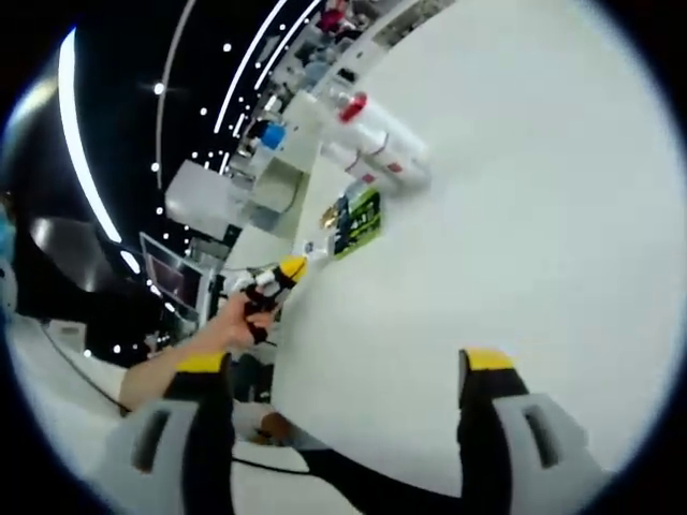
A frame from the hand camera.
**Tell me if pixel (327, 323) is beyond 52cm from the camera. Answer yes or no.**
no

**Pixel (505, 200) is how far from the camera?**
Around 16.9cm.

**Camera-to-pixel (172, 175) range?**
Close to 353.8cm.

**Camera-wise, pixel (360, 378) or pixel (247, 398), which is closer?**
Pixel (360, 378), by the look of it.

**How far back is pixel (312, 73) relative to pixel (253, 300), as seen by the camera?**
Roughly 269.2cm.

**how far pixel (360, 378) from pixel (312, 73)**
My estimate is 449.6cm.

